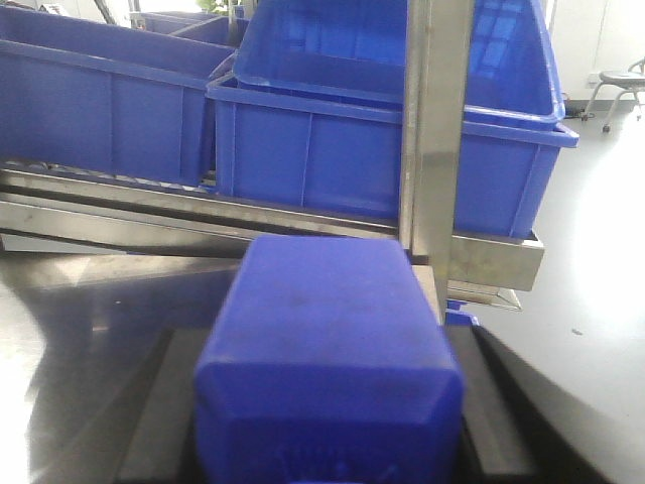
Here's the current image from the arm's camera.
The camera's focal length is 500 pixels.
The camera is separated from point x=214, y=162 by 766 millimeters.
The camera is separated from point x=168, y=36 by 880 millimeters.
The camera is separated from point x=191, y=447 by 78 millimeters.
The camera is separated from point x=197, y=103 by 702 millimeters.
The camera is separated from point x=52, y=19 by 877 millimeters.
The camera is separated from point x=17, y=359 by 458 millimeters.
